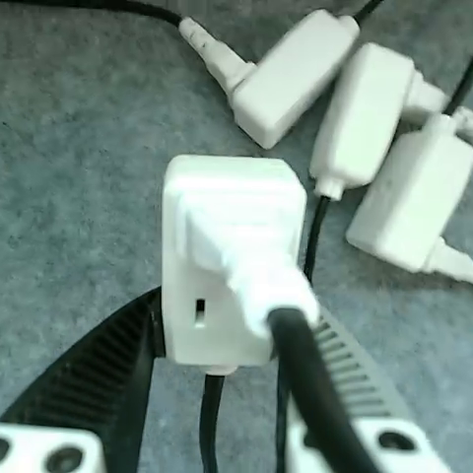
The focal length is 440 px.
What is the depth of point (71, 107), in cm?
19.1
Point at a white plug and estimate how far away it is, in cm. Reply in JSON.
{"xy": [235, 211], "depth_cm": 9.8}
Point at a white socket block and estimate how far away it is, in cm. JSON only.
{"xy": [407, 207], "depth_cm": 15.0}
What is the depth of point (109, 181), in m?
0.188
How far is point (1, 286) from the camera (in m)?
0.187
